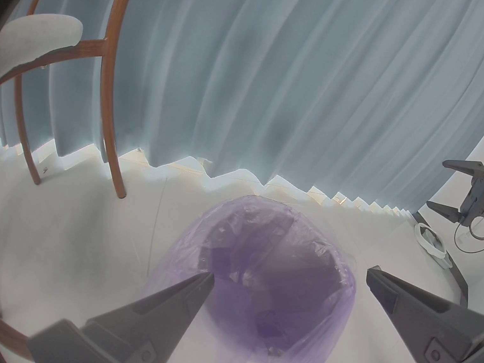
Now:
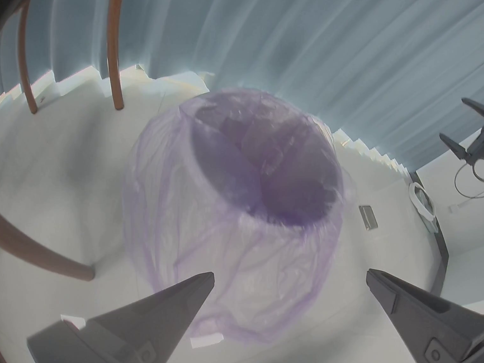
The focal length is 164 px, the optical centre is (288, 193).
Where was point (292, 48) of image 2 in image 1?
[284, 129]
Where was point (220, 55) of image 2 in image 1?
[218, 142]
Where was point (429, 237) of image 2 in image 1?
[445, 273]
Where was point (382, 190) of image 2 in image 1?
[389, 243]
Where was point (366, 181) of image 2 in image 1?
[372, 238]
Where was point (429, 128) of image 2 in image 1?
[423, 171]
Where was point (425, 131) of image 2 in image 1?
[419, 173]
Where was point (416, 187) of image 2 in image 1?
[422, 227]
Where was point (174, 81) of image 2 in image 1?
[175, 164]
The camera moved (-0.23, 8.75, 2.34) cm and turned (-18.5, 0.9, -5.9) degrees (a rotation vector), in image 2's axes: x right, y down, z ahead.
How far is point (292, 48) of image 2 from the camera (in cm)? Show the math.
Match in image 1: (284, 129)
Lens distortion: too large to triangulate
Estimated depth ≈ 43.1 cm
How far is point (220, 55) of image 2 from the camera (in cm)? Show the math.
Match in image 1: (218, 142)
Lens distortion: too large to triangulate
Estimated depth ≈ 37.4 cm
